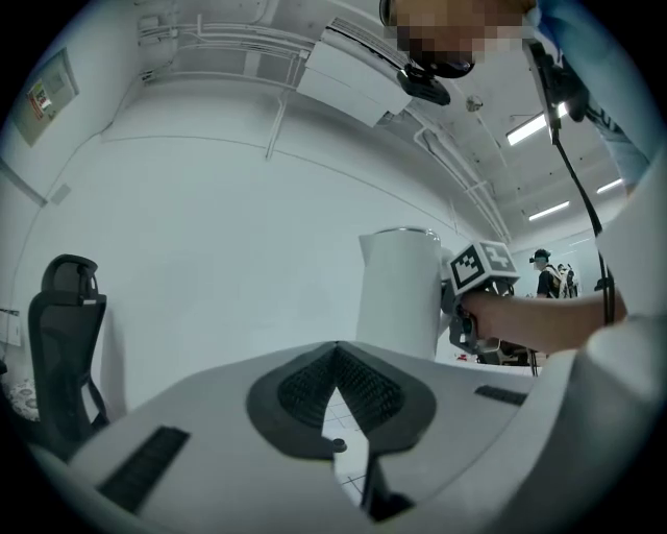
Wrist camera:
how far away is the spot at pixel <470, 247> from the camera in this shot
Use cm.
About 18.4 centimeters
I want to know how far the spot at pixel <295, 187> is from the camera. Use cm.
About 93.4 centimeters
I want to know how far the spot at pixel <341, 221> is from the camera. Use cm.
About 103.5 centimeters
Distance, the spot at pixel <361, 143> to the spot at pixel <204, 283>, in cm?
About 179.6 centimeters
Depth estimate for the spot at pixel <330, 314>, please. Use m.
About 0.865 meters
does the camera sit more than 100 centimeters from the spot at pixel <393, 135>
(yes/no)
Yes
